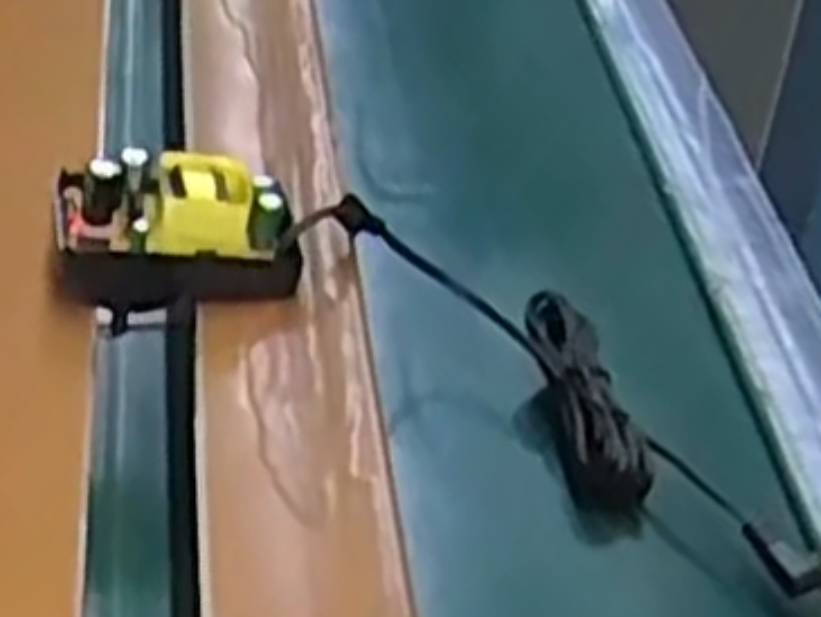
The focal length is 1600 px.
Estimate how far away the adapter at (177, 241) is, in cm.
46.4
